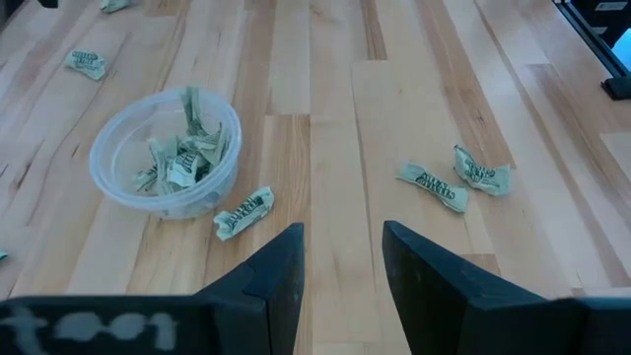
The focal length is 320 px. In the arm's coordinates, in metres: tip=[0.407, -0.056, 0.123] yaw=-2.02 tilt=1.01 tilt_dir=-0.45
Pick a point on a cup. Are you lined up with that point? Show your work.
Cup: at (120, 161)
Spot straight below the gripper: (335, 327)
Offset right in the picture ≈ -0.161 m
Offset up in the picture ≈ 0.109 m
Picture right, in the arm's axes = (cos(yaw), sin(yaw)) = (cos(-2.02), sin(-2.02)) = (-0.434, -0.901)
Picture up, in the arm's axes = (-sin(yaw), cos(yaw)) = (0.901, -0.434)
Move = offset right · picture right + offset up · picture up = -0.161 · (-0.434, -0.901) + 0.109 · (0.901, -0.434) = (0.168, 0.098) m
Goal = tip + move = (0.407, -0.056) + (0.168, 0.098) = (0.575, 0.042) m
Distance to move = √(0.168² + 0.098²) = 0.194 m
Lined up (within 0.02 m)? 0.194 ≥ 0.02, so no
